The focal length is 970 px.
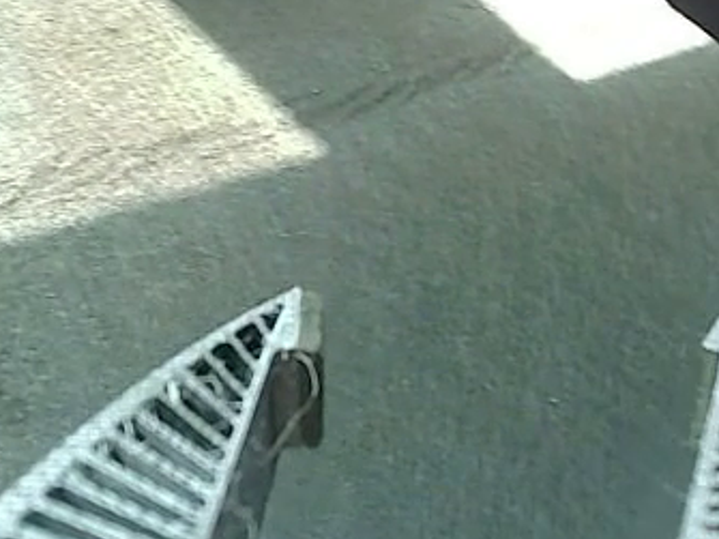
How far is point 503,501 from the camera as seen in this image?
1.034 feet

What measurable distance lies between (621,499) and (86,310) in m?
0.182

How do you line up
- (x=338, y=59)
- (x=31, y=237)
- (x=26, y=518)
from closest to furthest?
(x=26, y=518) → (x=31, y=237) → (x=338, y=59)

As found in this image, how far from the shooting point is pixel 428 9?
1.480 feet

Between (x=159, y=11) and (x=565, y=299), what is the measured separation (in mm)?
198

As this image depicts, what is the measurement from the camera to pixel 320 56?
1.335 ft

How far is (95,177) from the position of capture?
33.1 centimetres

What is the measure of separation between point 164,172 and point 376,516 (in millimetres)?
137

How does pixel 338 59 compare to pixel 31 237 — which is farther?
pixel 338 59

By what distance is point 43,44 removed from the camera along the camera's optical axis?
35.9 centimetres

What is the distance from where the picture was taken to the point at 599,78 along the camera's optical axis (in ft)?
1.522

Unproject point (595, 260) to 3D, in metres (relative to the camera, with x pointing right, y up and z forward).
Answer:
(0.094, 0.004, 0.390)

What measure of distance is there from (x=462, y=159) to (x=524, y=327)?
7.9cm

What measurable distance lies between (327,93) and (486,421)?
14.9 centimetres

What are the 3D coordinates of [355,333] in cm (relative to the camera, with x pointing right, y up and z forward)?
(-0.1, -2.1, 33.1)

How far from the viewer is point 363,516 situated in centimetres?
29.6

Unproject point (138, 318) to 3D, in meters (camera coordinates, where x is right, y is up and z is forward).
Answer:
(-0.069, -0.015, 0.306)

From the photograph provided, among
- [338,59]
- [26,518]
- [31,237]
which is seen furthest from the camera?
[338,59]

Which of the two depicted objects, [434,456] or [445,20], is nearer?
[434,456]

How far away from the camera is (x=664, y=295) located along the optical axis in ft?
1.285

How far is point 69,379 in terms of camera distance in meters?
0.288

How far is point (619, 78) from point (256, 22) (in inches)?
7.17
